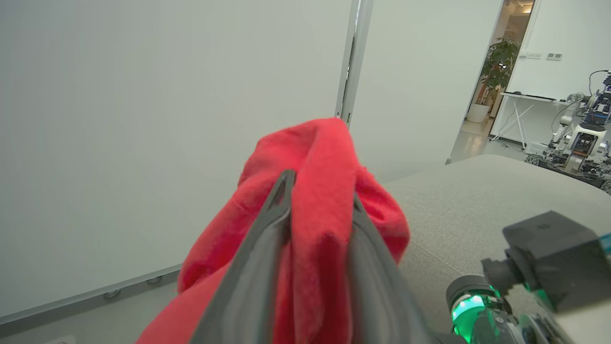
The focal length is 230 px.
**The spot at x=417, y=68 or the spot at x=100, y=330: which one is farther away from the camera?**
The spot at x=417, y=68

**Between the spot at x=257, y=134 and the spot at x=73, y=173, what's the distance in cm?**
38.8 cm

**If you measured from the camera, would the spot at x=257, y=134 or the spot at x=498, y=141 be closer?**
The spot at x=257, y=134

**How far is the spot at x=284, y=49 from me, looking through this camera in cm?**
59.3 cm

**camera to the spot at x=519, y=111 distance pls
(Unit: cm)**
324.6 cm

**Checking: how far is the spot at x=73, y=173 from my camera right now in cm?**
42.9 cm

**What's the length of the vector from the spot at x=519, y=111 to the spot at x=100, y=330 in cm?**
460.0 cm

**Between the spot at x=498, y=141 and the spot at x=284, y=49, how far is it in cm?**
428.6 cm

